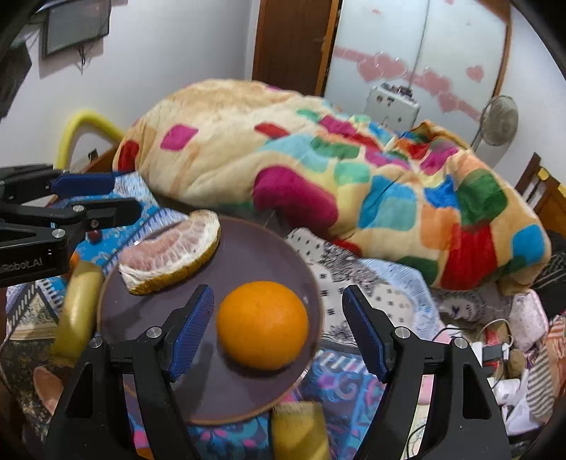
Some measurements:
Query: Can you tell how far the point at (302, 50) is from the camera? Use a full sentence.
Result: The camera sees the point at (302, 50) at a depth of 174.1cm.
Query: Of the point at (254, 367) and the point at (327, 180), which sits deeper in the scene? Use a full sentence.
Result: Of the point at (254, 367) and the point at (327, 180), the one with the larger depth is the point at (327, 180).
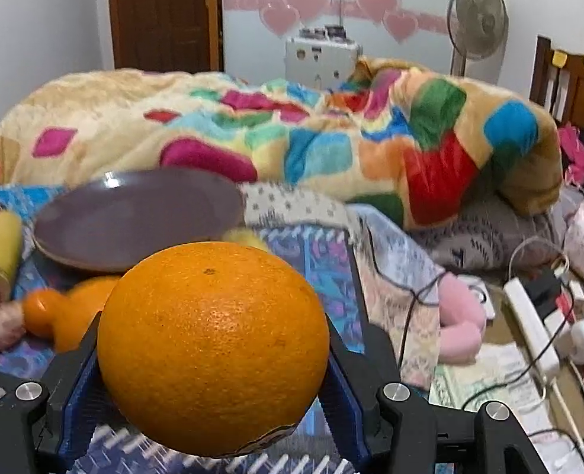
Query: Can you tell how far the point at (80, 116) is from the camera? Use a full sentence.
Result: The camera sees the point at (80, 116) at a depth of 65.3cm.
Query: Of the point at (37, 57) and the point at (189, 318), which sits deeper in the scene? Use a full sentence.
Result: Of the point at (37, 57) and the point at (189, 318), the one with the larger depth is the point at (37, 57).
